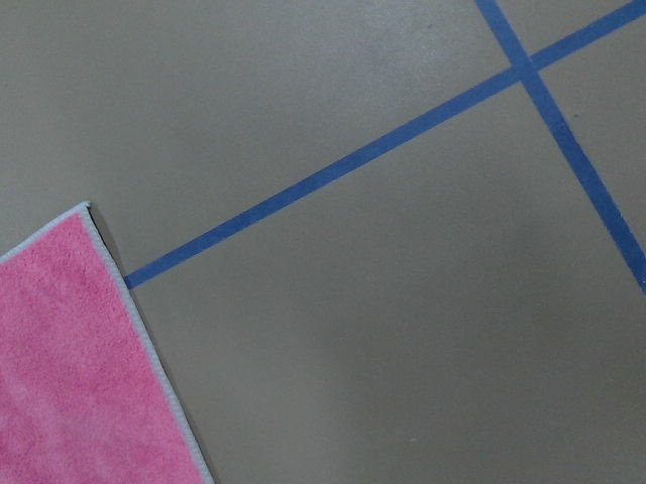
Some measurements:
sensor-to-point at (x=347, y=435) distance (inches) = 11.0
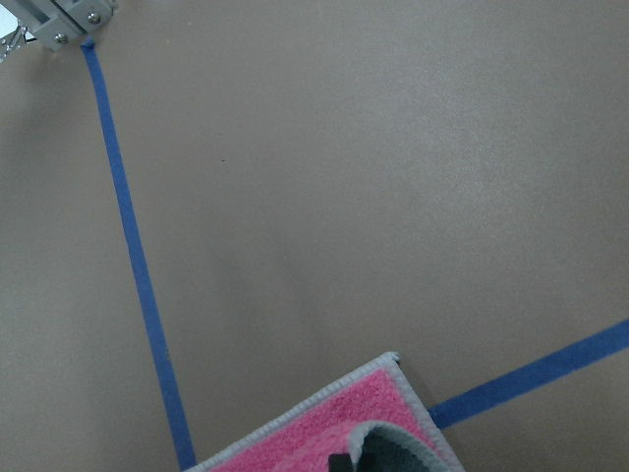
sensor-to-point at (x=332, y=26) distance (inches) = 12.1
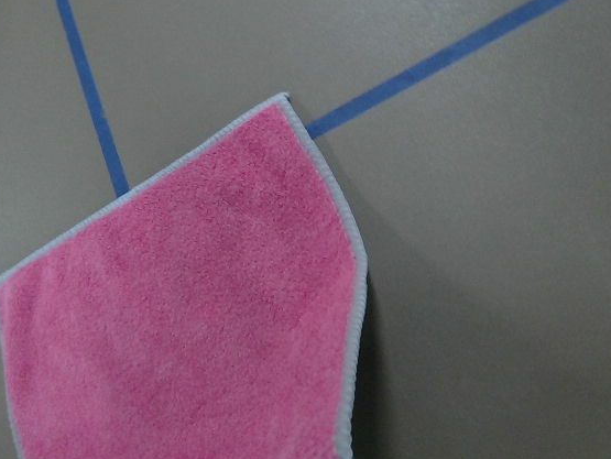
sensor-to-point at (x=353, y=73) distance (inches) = 11.3
